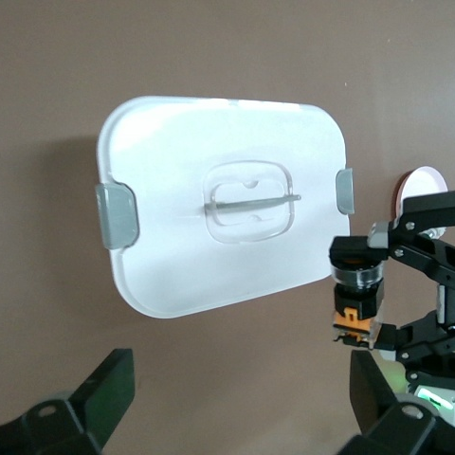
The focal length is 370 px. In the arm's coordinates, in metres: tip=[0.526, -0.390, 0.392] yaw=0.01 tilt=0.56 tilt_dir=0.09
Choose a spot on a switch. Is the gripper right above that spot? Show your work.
Switch: pixel (356, 297)
Spot straight below the gripper: (127, 285)
Offset right in the picture: about 0.127 m
Offset up in the picture: about 0.007 m, after correcting for the viewing angle (in raw pixels, the point is below the landing spot)
Picture right, in the arm's axes = (cos(yaw), sin(yaw)) = (cos(0.01), sin(0.01)) = (1.000, 0.010)
Picture up, in the arm's axes = (-sin(yaw), cos(yaw)) = (-0.010, 1.000)
Move = offset right * picture right + offset up * picture up = 0.127 * (1.000, 0.010) + 0.007 * (-0.010, 1.000) = (0.127, 0.008) m
Target = tip + move = (0.526, -0.390) + (0.127, 0.008) = (0.653, -0.382) m
Length of the move = sqrt(0.127^2 + 0.008^2) = 0.127 m
Lined up (within 0.02 m)? 0.127 >= 0.02, so no
